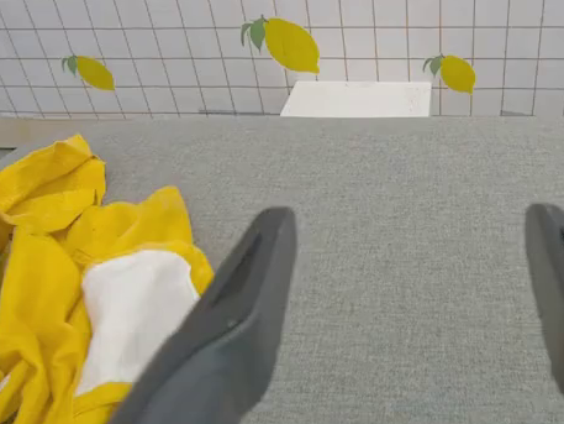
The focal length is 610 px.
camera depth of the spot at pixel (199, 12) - 0.942 m.
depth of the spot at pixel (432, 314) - 0.267 m.
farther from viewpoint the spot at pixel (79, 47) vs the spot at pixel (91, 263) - The spot at pixel (79, 47).
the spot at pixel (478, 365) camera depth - 0.241 m.
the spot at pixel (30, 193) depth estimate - 0.362 m.
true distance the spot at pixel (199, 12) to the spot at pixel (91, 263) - 0.746 m.
